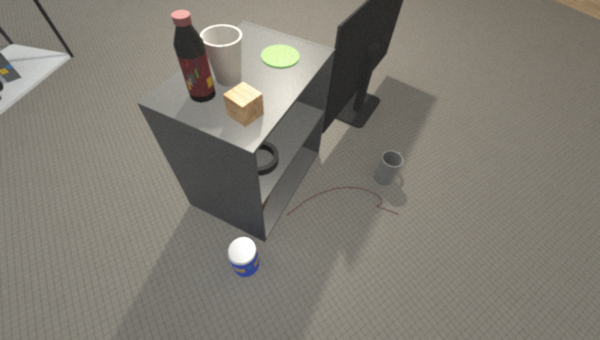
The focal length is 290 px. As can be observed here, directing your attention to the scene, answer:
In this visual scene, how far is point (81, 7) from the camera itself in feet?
5.310

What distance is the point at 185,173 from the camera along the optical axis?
738mm

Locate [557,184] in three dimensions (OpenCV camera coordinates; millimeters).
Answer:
(924, 52, 1029)

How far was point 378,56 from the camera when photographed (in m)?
1.179

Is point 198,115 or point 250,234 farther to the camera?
point 250,234

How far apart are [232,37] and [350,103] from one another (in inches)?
28.40

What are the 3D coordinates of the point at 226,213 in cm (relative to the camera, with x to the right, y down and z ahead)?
(-21.2, 12.5, 82.2)

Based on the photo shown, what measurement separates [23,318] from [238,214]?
572mm

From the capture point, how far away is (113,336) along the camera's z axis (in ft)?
2.270

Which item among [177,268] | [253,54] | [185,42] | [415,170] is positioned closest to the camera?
[185,42]

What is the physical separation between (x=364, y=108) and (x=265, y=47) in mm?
603

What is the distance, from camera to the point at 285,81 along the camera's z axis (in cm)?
64.4

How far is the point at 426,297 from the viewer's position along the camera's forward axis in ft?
2.552

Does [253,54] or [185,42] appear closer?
[185,42]

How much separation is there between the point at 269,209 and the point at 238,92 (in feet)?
1.502

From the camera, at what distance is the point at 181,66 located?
53.0 cm

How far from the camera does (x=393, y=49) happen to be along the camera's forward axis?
150.8cm
